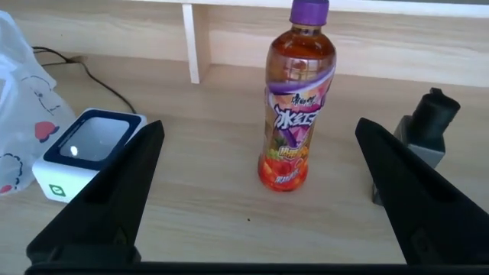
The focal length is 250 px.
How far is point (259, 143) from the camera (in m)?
0.391
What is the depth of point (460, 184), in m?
0.337
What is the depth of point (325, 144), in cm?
39.1
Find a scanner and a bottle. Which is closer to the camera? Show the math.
Scanner: at (87, 153), depth ≈ 28.6 cm
Bottle: at (296, 99), depth ≈ 21.5 cm
Depths: 21.5 < 28.6
Answer: bottle
